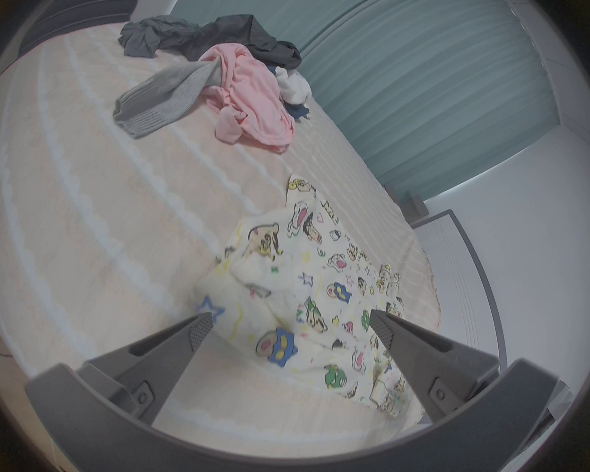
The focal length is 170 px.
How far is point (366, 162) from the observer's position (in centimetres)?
138.0

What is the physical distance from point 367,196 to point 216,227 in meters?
0.70

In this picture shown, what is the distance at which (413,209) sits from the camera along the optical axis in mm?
1347

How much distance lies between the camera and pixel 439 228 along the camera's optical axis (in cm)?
114.4

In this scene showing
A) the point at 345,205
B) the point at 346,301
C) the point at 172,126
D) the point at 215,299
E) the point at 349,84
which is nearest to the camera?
the point at 215,299

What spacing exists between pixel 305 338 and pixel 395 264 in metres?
0.61

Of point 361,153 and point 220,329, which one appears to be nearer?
point 220,329

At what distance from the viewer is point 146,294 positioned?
10.7 centimetres

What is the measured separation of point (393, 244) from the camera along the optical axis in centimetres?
71.5

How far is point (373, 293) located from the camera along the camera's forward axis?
1.271ft

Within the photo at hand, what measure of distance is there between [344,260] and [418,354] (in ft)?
0.96

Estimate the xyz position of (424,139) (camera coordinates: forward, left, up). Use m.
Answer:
(1.050, -1.097, 0.806)

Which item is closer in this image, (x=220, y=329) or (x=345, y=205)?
(x=220, y=329)

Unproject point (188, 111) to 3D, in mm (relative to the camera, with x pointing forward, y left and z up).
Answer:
(198, 171, 201)

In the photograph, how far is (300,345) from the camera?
0.548 feet

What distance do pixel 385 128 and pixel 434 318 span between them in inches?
54.20

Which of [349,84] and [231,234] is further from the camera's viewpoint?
[349,84]

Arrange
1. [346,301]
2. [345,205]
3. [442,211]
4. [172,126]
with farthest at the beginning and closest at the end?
[442,211], [345,205], [346,301], [172,126]

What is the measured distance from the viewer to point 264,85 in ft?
0.79

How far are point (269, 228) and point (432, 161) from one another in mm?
1724

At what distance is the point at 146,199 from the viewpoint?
130 millimetres

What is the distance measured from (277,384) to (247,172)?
0.952ft

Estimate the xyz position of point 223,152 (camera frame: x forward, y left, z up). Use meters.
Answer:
(0.226, 0.109, 0.128)
